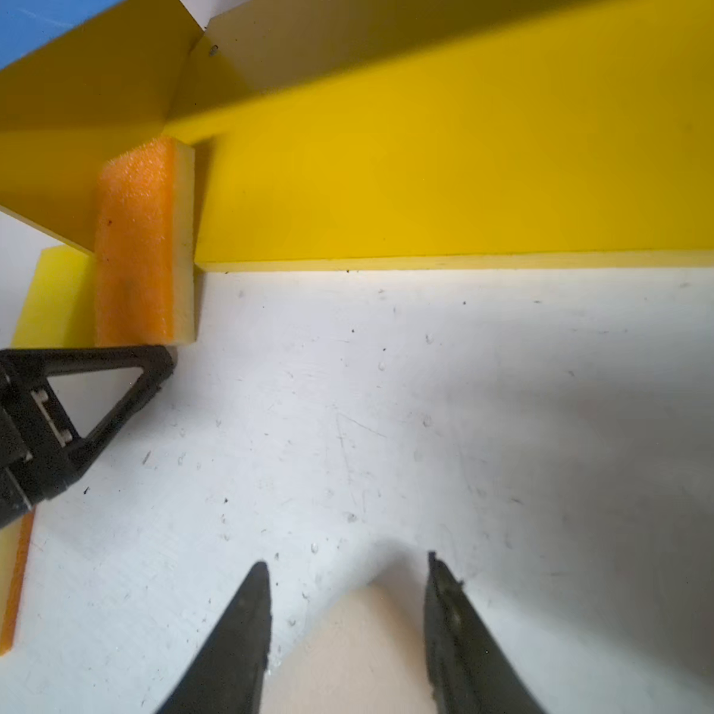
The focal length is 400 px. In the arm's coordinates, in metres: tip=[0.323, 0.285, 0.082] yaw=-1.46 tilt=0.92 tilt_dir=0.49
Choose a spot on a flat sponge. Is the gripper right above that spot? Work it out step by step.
Flat sponge: at (56, 290)
Spot straight below the gripper: (425, 554)
Gap right in the image ≈ -0.248 m
Gap up in the image ≈ 0.155 m
Image right, in the arm's axes = (cos(yaw), sin(yaw)) = (cos(-1.46), sin(-1.46)) = (0.111, -0.994)
Image up, in the arm's axes = (-sin(yaw), cos(yaw)) = (0.994, 0.111)
Move = gap right · image right + gap up · image up = -0.248 · (0.111, -0.994) + 0.155 · (0.994, 0.111) = (0.127, 0.264) m
New position = tip + move = (0.323, 0.285) + (0.127, 0.264) = (0.450, 0.549) m
Distance to move = √(0.127² + 0.264²) = 0.293 m
Lined up (within 0.02 m)? 0.293 ≥ 0.02, so no
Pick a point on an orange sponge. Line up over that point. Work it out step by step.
Orange sponge: at (142, 248)
Spot straight below the gripper: (425, 554)
Gap right in the image ≈ -0.150 m
Gap up in the image ≈ 0.154 m
Image right, in the arm's axes = (cos(yaw), sin(yaw)) = (cos(-1.46), sin(-1.46)) = (0.111, -0.994)
Image up, in the arm's axes = (-sin(yaw), cos(yaw)) = (0.994, 0.111)
Move = gap right · image right + gap up · image up = -0.150 · (0.111, -0.994) + 0.154 · (0.994, 0.111) = (0.136, 0.166) m
New position = tip + move = (0.323, 0.285) + (0.136, 0.166) = (0.459, 0.451) m
Distance to move = √(0.136² + 0.166²) = 0.215 m
Lined up already (within 0.02 m)? 0.215 ≥ 0.02, so no
